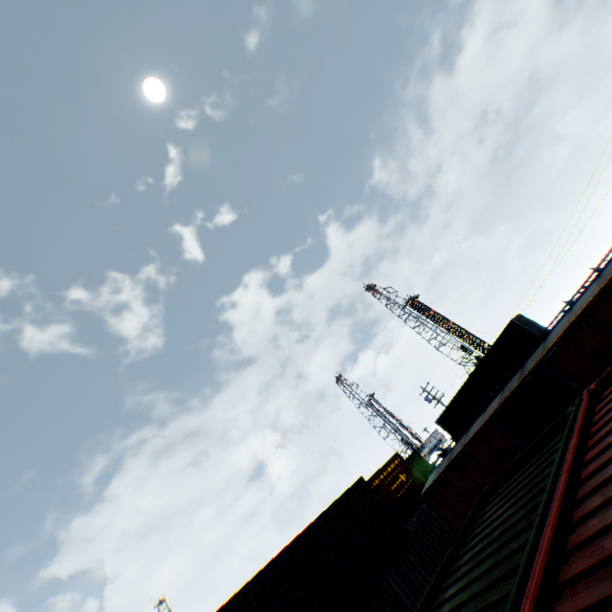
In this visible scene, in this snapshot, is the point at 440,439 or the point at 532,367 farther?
the point at 440,439

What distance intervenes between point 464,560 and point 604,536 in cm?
282

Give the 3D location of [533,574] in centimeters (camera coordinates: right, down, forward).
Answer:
(152, 180, 205)

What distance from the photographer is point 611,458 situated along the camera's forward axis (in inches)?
102

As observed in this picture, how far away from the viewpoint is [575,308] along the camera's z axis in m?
8.72

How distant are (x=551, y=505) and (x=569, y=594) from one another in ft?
2.99

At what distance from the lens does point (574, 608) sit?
67.2 inches

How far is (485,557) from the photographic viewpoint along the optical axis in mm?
3504

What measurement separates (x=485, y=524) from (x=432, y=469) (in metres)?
11.0

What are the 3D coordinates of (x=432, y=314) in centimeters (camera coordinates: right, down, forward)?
(2642, 170, 6381)

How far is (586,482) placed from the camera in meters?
2.70

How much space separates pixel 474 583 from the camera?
3250 millimetres

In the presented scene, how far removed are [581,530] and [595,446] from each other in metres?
1.34

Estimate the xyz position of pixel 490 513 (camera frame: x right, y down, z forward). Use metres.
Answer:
(2.76, 3.12, 4.59)

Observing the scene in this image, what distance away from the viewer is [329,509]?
562 inches

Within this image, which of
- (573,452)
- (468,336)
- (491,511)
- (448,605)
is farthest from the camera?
(468,336)

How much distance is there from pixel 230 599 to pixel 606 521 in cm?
1340

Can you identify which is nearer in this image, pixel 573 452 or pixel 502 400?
pixel 573 452

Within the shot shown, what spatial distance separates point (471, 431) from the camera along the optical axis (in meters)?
11.2

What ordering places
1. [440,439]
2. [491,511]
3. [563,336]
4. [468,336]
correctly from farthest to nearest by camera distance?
[440,439] > [468,336] > [563,336] > [491,511]

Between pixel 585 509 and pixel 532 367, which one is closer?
pixel 585 509

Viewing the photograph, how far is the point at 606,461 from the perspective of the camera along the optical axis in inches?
104

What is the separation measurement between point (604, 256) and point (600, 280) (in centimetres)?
100
